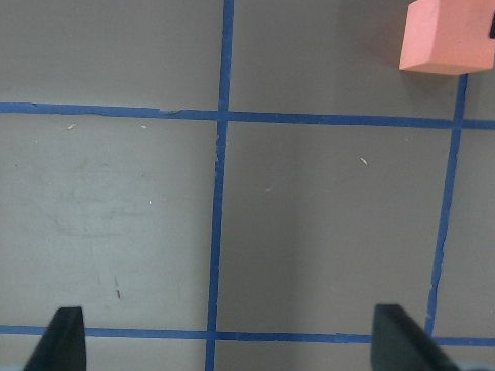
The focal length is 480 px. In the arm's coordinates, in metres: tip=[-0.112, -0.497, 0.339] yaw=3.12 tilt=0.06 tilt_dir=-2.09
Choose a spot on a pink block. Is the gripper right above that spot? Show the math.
Pink block: at (447, 41)
Where the gripper would land: (201, 187)
Error right in the image ≈ 0.213 m
Error up in the image ≈ 0.132 m
Image right, in the arm's axes = (cos(yaw), sin(yaw)) = (cos(3.12), sin(3.12)) = (-1.000, 0.022)
Image up, in the arm's axes = (-sin(yaw), cos(yaw)) = (-0.022, -1.000)
Move = error right × image right + error up × image up = 0.213 × (-1.000, 0.022) + 0.132 × (-0.022, -1.000) = (-0.216, -0.127) m
New position = tip + move = (-0.112, -0.497) + (-0.216, -0.127) = (-0.328, -0.624) m
Length of the move = √((-0.216)² + (-0.127)²) = 0.251 m
Lined up (within 0.02 m)? 0.251 ≥ 0.02, so no
